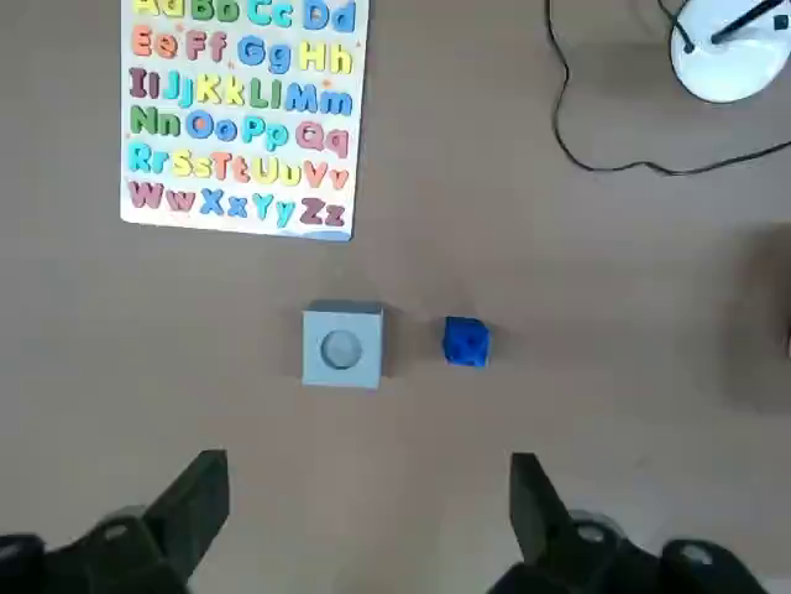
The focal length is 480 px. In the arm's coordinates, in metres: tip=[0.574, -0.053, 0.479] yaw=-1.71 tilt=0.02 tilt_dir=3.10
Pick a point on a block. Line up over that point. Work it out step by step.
Block: pixel (342, 352)
Where the gripper would land: (396, 288)
Gap right in the image ≈ -0.064 m
Gap up in the image ≈ -0.069 m
Image right, in the arm's axes = (cos(yaw), sin(yaw)) = (cos(-1.71), sin(-1.71)) = (-0.139, -0.990)
Image up, in the arm's axes = (-sin(yaw), cos(yaw)) = (0.990, -0.139)
Move = gap right * image right + gap up * image up = -0.064 * (-0.139, -0.990) + (-0.069) * (0.990, -0.139) = (-0.059, 0.073) m
Target = tip + move = (0.574, -0.053) + (-0.059, 0.073) = (0.515, 0.020) m
Distance to move = sqrt((-0.059)^2 + 0.073^2) = 0.094 m
Lined up before the move (within 0.02 m)? 0.094 >= 0.02, so no
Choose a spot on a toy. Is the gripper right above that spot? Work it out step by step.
Toy: pixel (465, 342)
Where the gripper would land: (396, 288)
Gap right in the image ≈ 0.081 m
Gap up in the image ≈ -0.054 m
Image right, in the arm's axes = (cos(yaw), sin(yaw)) = (cos(-1.71), sin(-1.71)) = (-0.139, -0.990)
Image up, in the arm's axes = (-sin(yaw), cos(yaw)) = (0.990, -0.139)
Move = gap right * image right + gap up * image up = 0.081 * (-0.139, -0.990) + (-0.054) * (0.990, -0.139) = (-0.065, -0.073) m
Target = tip + move = (0.574, -0.053) + (-0.065, -0.073) = (0.509, -0.126) m
Distance to move = sqrt((-0.065)^2 + (-0.073)^2) = 0.098 m
Lined up (within 0.02 m)? 0.098 >= 0.02, so no
